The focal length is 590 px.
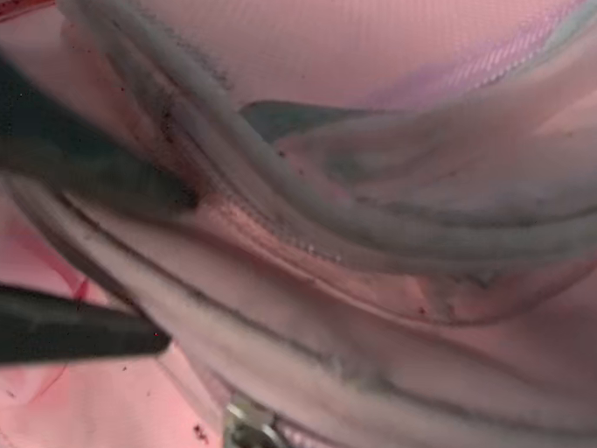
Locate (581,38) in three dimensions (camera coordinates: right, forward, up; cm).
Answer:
(7.1, 15.2, 4.5)

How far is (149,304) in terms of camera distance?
0.091m

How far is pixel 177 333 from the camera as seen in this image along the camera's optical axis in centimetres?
8.9

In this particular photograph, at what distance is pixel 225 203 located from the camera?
4.19 inches

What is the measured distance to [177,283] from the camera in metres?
0.091

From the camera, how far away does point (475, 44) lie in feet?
0.518

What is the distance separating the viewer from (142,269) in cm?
9.2

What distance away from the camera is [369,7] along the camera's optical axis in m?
0.161

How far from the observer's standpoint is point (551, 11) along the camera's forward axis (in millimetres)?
165

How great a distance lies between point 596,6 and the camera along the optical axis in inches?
6.46
